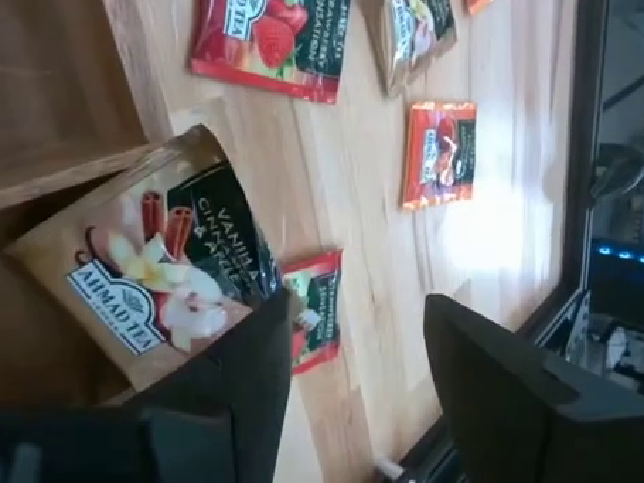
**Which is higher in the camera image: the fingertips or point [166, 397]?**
The fingertips

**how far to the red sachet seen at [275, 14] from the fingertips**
Approx. 0.137 m

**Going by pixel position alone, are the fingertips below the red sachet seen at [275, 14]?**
Yes

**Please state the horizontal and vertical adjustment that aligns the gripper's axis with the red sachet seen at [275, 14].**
0.028 m to the left, 0.072 m up

